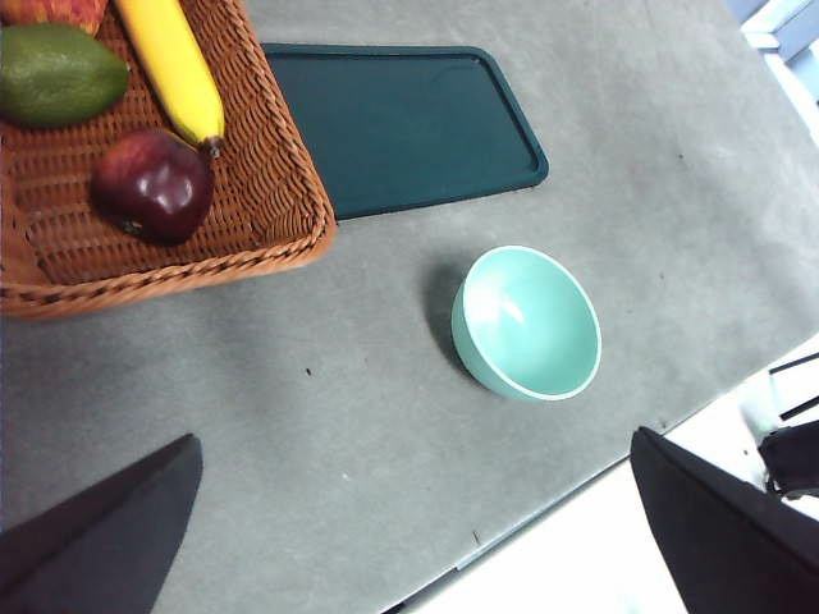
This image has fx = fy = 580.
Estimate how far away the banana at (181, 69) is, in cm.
36.7
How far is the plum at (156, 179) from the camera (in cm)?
33.3
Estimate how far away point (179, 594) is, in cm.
30.7
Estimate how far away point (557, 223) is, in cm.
56.0
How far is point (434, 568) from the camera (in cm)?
37.2
